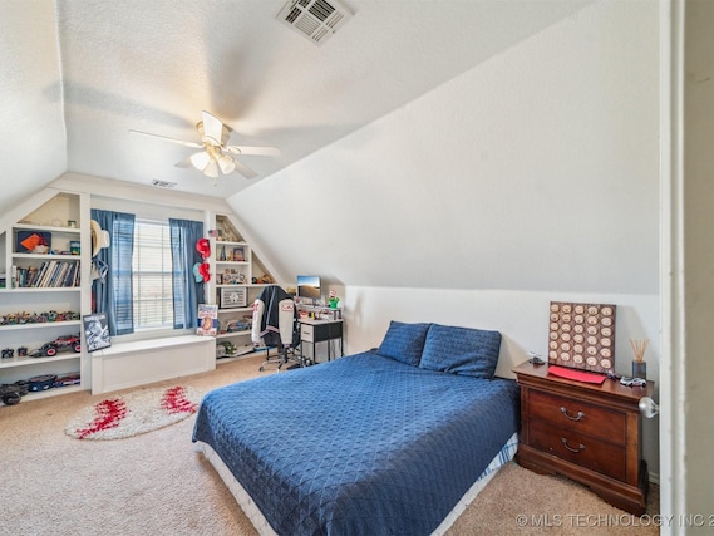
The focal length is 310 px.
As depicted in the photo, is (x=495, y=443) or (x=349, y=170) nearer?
(x=495, y=443)

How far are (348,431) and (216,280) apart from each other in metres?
3.56

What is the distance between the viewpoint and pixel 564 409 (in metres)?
2.13

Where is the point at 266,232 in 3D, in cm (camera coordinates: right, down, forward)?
(-133, -51, 452)

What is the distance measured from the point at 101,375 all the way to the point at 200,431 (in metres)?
2.05

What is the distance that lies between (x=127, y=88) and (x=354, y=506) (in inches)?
100

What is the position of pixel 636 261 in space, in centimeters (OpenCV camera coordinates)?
(183, -4, 213)

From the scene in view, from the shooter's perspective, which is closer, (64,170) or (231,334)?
(64,170)

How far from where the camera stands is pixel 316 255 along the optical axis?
4179mm

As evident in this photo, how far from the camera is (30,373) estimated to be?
3.33 metres

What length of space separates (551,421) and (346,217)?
2.35m

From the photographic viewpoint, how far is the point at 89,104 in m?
1.99

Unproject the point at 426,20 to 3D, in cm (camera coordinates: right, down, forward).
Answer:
(30, -109, 140)

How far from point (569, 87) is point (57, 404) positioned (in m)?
4.95

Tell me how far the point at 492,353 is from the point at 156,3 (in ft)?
10.2

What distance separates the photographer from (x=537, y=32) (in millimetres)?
1474

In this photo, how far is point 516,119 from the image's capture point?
5.96 ft

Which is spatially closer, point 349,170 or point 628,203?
point 628,203

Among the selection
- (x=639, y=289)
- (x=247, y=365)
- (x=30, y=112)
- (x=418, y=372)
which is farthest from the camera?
(x=247, y=365)

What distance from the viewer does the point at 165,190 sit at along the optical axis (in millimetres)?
4023

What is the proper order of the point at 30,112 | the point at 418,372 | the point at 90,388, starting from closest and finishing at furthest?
the point at 30,112, the point at 418,372, the point at 90,388

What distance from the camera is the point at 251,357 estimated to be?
4926 millimetres

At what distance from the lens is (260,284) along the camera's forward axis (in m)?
5.15
